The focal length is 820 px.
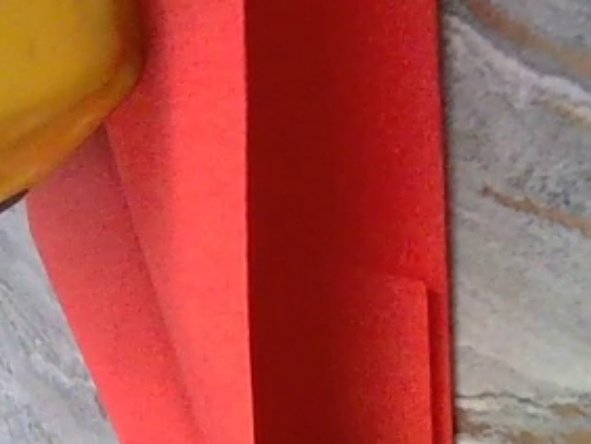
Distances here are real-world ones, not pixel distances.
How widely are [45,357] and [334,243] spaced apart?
88mm

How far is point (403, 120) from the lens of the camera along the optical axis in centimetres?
7.7

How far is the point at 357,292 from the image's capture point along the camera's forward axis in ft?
0.268

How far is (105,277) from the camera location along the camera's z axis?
0.126 metres

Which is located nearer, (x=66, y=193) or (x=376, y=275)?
(x=376, y=275)

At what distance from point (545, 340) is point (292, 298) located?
0.026 metres

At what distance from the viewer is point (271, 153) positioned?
85 millimetres

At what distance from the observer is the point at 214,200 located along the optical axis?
8.3 cm

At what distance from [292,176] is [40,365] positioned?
9.0 cm

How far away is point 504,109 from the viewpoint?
0.237 feet

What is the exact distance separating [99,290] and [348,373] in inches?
2.24

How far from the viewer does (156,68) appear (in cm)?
8.5

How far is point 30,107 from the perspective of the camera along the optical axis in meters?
0.072

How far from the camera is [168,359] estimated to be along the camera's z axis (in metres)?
0.114

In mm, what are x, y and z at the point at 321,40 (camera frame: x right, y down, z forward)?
(2, -18, 81)

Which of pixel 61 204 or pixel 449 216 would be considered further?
pixel 61 204

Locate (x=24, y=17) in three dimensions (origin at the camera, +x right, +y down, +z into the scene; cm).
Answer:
(-2.4, -1.8, 7.1)

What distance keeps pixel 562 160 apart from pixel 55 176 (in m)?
0.089

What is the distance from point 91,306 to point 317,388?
57 millimetres

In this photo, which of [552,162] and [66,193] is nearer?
[552,162]

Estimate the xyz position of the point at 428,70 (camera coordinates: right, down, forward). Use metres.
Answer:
(0.012, -0.014, 0.076)
